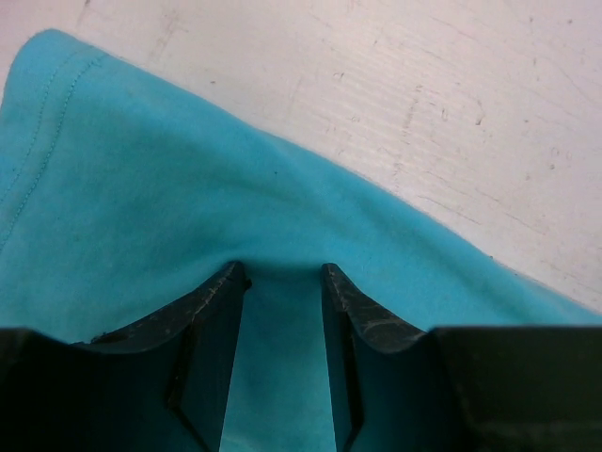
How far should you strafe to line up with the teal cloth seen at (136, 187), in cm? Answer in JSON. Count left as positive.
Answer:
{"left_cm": 5.6}
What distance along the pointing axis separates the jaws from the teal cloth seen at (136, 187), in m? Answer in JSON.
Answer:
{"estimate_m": 0.022}
